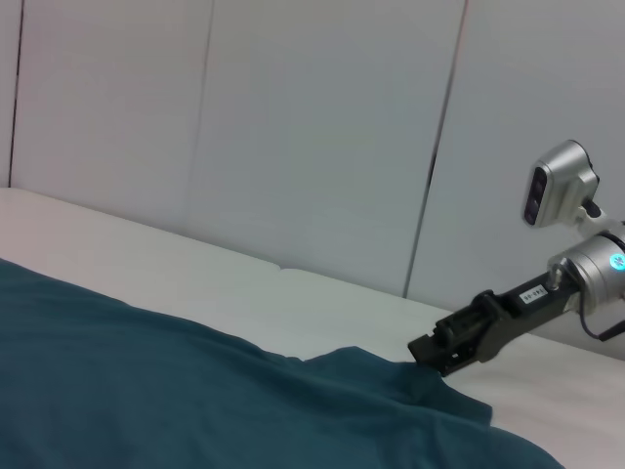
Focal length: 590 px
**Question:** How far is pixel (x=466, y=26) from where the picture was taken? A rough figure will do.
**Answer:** 79 centimetres

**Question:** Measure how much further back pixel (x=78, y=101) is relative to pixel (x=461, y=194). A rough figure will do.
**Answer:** 24 centimetres

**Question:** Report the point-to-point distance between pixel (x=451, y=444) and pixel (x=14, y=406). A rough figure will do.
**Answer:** 30 centimetres

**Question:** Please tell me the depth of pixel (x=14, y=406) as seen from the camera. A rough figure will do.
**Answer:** 40 centimetres

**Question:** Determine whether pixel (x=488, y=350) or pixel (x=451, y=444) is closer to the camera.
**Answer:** Pixel (x=451, y=444)

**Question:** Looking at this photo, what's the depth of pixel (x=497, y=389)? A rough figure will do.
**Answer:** 59 centimetres

